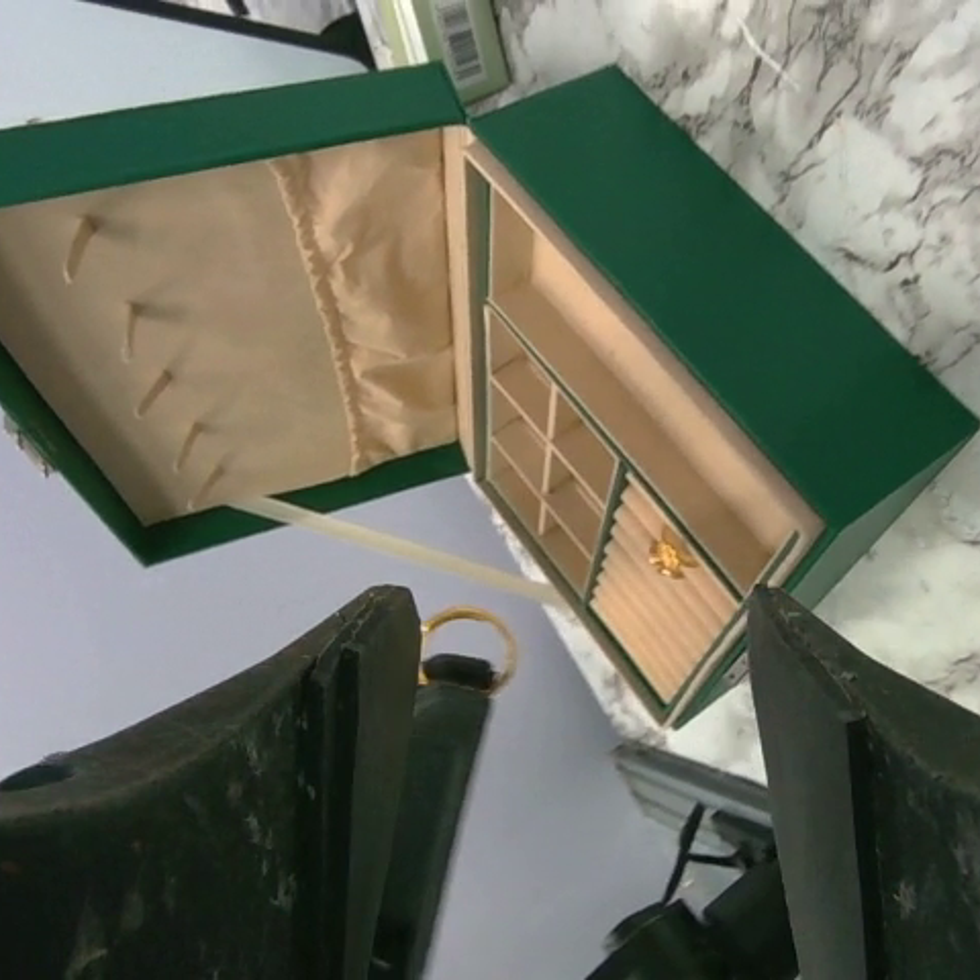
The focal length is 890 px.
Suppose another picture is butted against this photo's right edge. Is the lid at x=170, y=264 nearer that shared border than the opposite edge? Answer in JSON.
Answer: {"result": "no"}
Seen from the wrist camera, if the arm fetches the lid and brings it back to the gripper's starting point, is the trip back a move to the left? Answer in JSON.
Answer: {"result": "no"}
